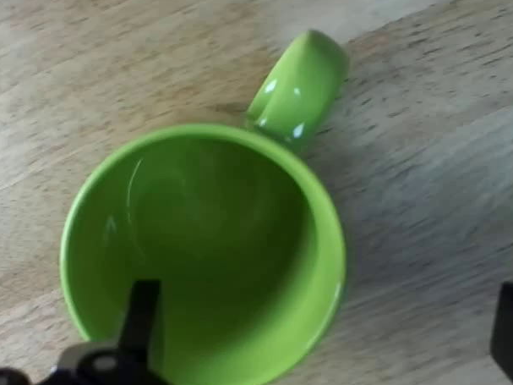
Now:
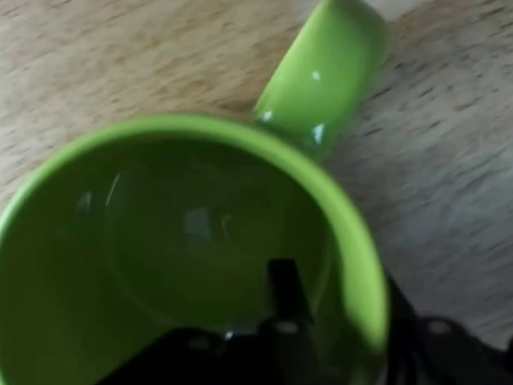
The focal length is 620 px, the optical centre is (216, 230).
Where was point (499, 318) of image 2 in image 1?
[418, 281]
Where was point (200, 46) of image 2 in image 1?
[190, 59]
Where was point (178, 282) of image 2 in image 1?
[168, 246]
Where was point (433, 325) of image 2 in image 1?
on the gripper
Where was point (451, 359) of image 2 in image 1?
on the gripper
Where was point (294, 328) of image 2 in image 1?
on the gripper
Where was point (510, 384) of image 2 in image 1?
on the gripper
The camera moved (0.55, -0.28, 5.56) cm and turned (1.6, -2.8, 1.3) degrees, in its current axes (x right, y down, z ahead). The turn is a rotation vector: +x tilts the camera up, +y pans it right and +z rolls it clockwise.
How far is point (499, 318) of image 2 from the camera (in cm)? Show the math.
Same point in image 1: (418, 281)
Lens distortion: small
Without the rotation = (418, 281) rotated by (-1.6, 2.8, -1.3) degrees = (454, 294)
Shift in x = 454 - 499 = -45 px
Pixels from centre = 454 - 216 = 238 px
Depth = (focal length · move right - pixels from centre · move ahead) / shift = (620 · 0.55 - 238 · 5.56) / (-45) = (341 - 1323.28) / (-45) = -982.28 / (-45) = 21.8 cm
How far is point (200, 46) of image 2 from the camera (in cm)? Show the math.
Same point in image 1: (190, 59)
Lens distortion: small
Without the rotation = (190, 59) rotated by (-1.6, 2.8, -1.3) degrees = (217, 78)
Shift in y = 78 - 46 = 32 px
Pixels from centre = 78 - 230 = -152 px
Depth = (focal length · move down - pixels from centre · move ahead) / shift = (620 · (-0.28) - (-152) · 5.56) / 32 = (-173.6 - (-845.12)) / 32 = 671.52 / 32 = 21.0 cm
